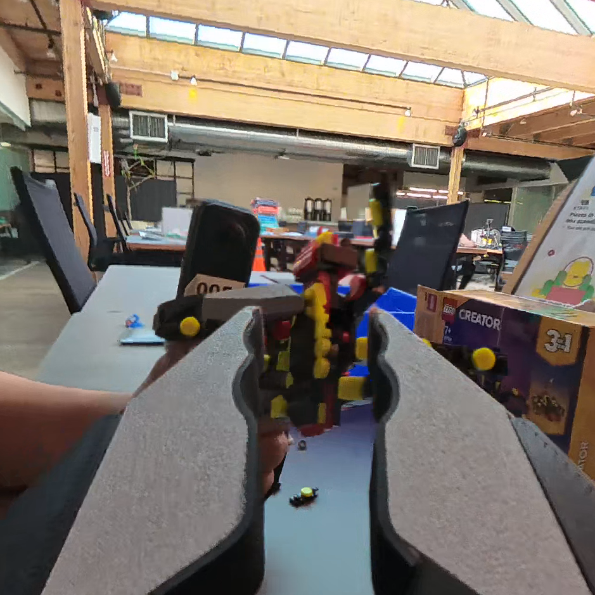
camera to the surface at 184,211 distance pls Approx. 436.7 centimeters.
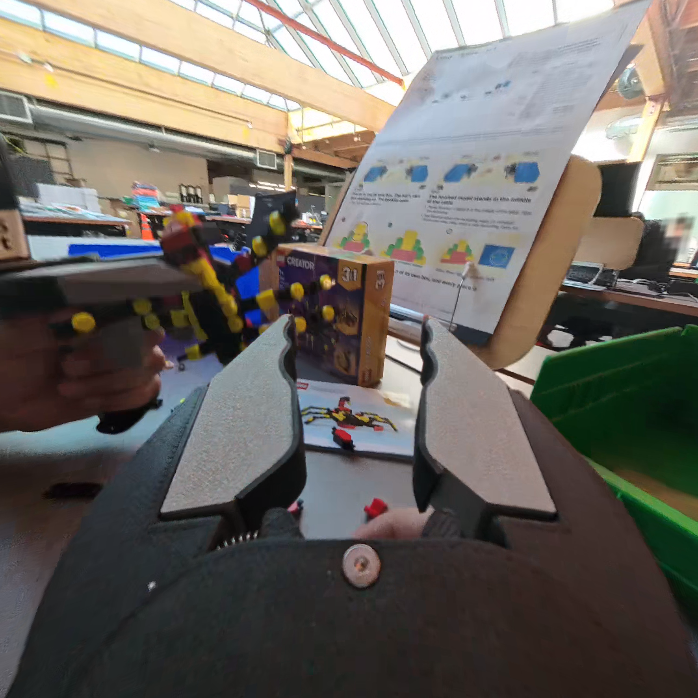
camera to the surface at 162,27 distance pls Approx. 401.0 centimeters.
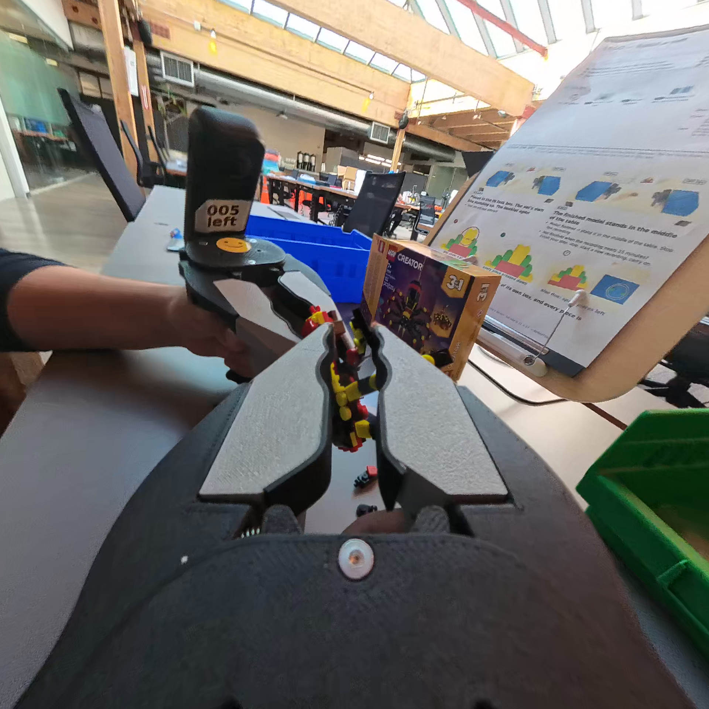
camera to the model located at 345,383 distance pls Approx. 15.7 centimeters.
